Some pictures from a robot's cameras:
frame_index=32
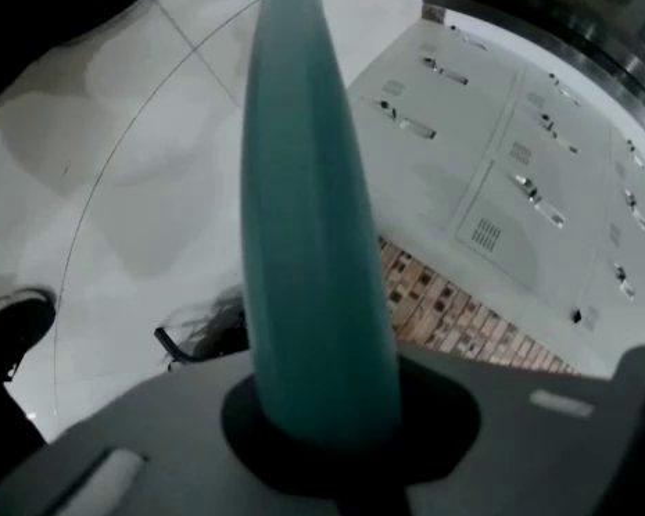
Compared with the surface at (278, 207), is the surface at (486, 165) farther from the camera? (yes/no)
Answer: yes
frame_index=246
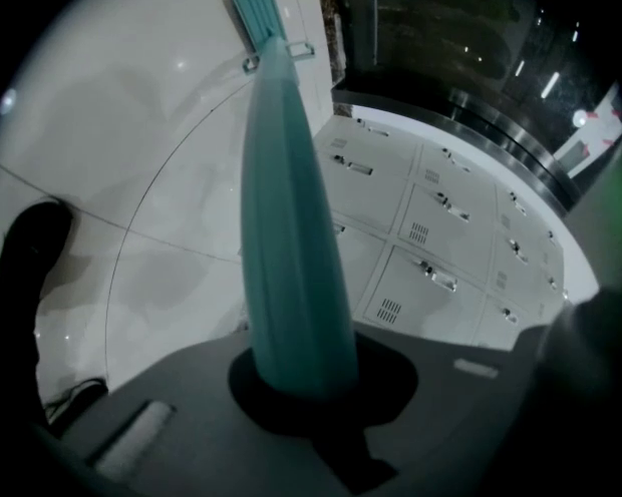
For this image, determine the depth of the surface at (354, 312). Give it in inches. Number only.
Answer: 17.1
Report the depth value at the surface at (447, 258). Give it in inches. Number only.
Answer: 16.1
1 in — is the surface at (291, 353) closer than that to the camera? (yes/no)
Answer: no
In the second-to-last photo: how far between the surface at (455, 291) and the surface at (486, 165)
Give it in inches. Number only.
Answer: 21.8
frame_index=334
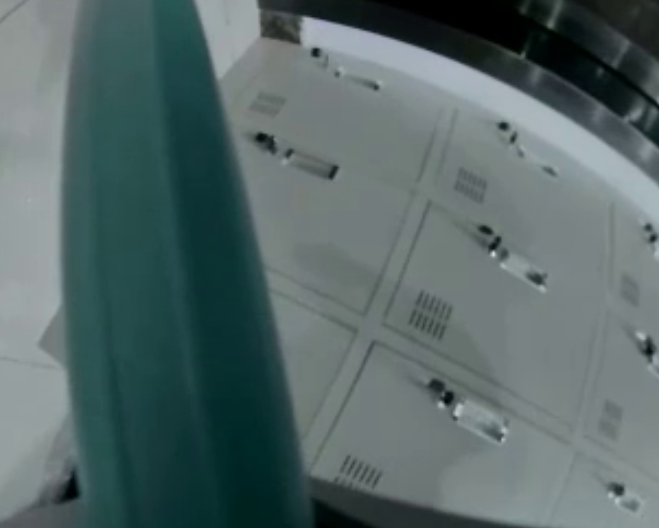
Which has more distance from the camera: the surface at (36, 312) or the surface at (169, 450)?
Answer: surface at (36, 312)
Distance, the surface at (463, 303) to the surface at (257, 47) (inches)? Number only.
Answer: 28.7
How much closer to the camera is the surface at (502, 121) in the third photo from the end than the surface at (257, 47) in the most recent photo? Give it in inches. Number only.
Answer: 13.5
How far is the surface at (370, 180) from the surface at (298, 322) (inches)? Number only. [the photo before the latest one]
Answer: 23.6
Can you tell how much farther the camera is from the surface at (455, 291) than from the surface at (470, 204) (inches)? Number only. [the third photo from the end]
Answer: 14.2
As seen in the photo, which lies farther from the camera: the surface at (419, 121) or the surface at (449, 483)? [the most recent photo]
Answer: surface at (419, 121)
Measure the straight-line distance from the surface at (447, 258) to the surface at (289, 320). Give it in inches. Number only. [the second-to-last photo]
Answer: 23.2
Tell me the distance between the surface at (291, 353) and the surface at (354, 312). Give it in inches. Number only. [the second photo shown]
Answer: 16.9
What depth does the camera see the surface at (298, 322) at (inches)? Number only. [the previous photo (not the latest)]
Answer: 2.4
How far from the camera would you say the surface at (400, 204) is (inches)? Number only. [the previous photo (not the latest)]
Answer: 19.1
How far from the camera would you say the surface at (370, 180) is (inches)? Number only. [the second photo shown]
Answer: 20.8
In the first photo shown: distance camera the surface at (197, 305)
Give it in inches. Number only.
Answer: 25.7
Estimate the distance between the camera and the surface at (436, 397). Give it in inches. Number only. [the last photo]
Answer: 19.2
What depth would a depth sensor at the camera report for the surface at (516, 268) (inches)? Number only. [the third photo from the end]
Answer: 15.2
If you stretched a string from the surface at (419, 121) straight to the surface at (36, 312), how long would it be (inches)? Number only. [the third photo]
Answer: 31.9
